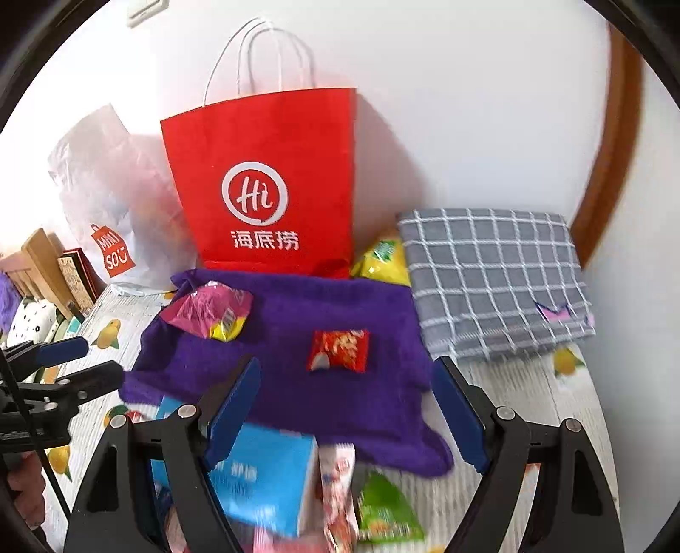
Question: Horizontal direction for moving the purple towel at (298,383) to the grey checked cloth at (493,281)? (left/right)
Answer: Right.

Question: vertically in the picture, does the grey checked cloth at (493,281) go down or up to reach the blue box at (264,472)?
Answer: Down.

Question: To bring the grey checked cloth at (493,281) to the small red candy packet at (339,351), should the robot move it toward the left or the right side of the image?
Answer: Left.

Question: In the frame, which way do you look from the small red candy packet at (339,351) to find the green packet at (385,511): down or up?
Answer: Down.

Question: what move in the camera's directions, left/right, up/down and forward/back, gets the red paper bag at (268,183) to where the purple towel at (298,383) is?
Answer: Right: 1.3 in, down: 8.6 in and forward: 0.2 in.

